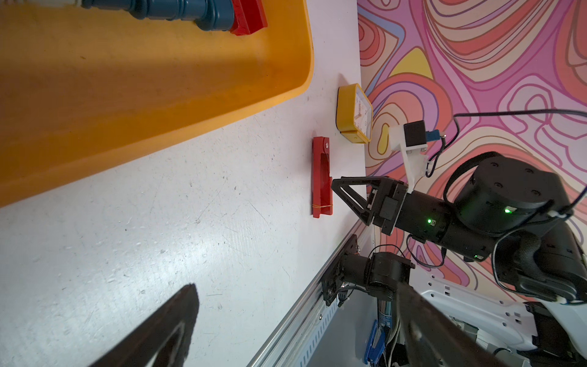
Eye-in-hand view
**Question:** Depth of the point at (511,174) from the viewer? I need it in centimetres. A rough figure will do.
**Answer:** 21

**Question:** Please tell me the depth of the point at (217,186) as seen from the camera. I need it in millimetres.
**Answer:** 226

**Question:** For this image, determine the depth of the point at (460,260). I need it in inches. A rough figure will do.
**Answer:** 25

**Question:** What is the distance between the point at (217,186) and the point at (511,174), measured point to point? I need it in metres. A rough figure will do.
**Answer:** 0.31

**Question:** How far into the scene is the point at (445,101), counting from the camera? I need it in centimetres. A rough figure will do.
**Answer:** 55

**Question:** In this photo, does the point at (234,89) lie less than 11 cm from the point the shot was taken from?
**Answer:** no

